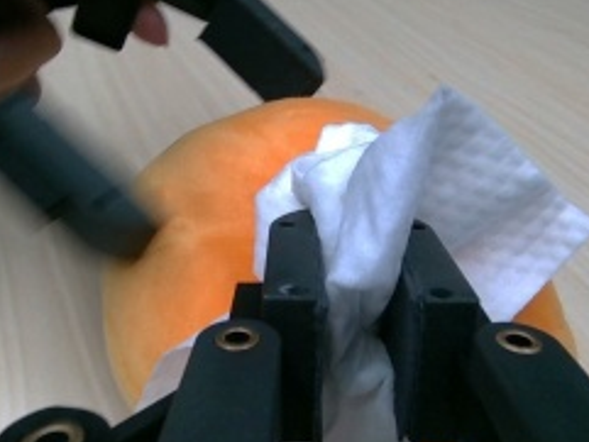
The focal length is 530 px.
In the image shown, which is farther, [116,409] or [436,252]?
[116,409]

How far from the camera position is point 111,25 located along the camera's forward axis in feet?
0.554

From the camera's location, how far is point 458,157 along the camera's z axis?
9.7cm

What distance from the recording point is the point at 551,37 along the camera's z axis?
0.416m

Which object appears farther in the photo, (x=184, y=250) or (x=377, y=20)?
(x=377, y=20)

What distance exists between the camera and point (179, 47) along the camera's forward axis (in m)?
0.395

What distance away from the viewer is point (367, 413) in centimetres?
8.5

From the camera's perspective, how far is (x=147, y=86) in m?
0.351

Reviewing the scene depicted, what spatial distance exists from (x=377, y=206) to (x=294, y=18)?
382 millimetres

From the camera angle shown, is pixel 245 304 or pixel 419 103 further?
pixel 419 103

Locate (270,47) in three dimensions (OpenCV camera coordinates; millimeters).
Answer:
(-8, -56, 169)

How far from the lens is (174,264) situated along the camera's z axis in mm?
116

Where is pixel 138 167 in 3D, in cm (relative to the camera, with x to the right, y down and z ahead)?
(-8.6, -3.0, 29.2)

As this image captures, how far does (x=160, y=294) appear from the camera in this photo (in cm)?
11.5

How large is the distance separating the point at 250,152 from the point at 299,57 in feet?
0.167

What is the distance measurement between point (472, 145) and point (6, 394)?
18.7 cm

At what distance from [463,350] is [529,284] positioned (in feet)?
0.148

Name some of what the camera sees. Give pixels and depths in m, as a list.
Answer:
- orange (201,240): 0.117 m
- crumpled white tissue (460,189): 0.100 m
